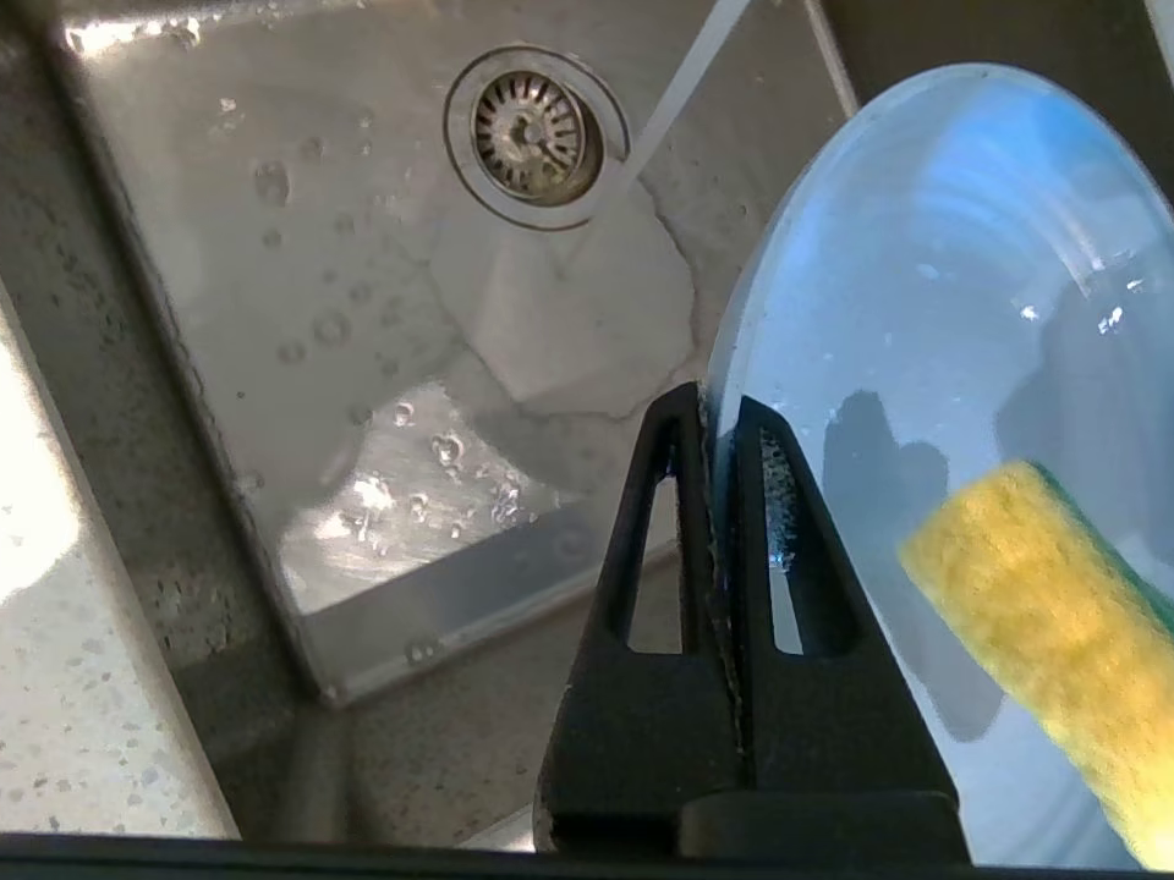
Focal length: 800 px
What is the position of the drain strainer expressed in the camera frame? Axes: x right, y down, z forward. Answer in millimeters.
-60, -201, 485
